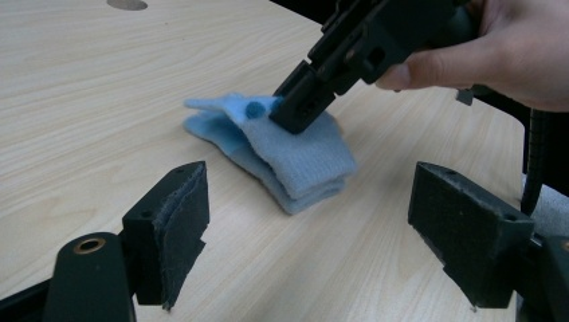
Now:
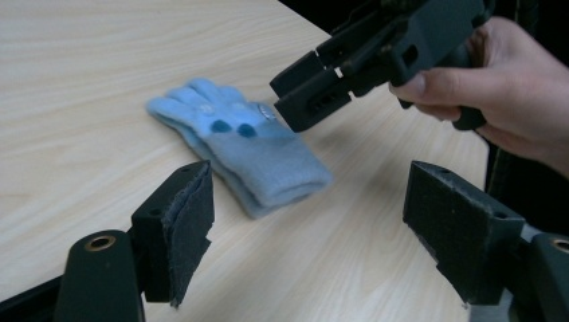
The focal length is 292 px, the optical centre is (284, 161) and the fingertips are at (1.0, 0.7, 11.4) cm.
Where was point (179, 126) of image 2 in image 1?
[214, 136]
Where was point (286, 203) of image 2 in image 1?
[319, 198]
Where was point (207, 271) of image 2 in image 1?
[243, 273]
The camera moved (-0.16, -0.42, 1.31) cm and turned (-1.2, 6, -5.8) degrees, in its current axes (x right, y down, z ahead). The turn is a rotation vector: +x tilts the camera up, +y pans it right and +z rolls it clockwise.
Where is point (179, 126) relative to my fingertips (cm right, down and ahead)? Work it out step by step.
Match in image 1: (214, 136)
Lens distortion: small
Corrected for the turn = (214, 136) rotated by (1.2, -6, 5.8) degrees = (184, 120)
Shift in y = 120 − 126 = -6 px, too small to triangulate
Depth ≈ 20.4 cm
Right of the camera = (x − centre x) × depth ÷ focal length = (179 − 284) × 20.4 ÷ 292 = -7.3 cm
Down from the camera = (y − centre y) × depth ÷ focal length = (126 − 161) × 20.4 ÷ 292 = -2.4 cm
From the fingertips = (right, down, depth) − fingertips = (-7.3, -2.4, 20.4) − (1.0, 0.7, 11.4) = (-8.3, -3.1, 9.0) cm
Would closing now pinch that exact spot? no
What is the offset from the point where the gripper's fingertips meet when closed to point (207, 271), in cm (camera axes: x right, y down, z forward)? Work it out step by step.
Match in image 1: (243, 273)
Lens distortion: small
Corrected for the turn = (243, 273) rotated by (1.2, -6, 5.8) degrees = (201, 262)
Shift in y = 262 − 271 = -9 px, too small to triangulate
Depth ≈ 15.2 cm
Right of the camera = (x − centre x) × depth ÷ focal length = (207 − 284) × 15.2 ÷ 292 = -4.0 cm
Down from the camera = (y − centre y) × depth ÷ focal length = (271 − 161) × 15.2 ÷ 292 = 5.7 cm
From the fingertips = (right, down, depth) − fingertips = (-4.0, 5.7, 15.2) − (1.0, 0.7, 11.4) = (-5.0, 5.0, 3.8) cm
Would closing now pinch that exact spot? no
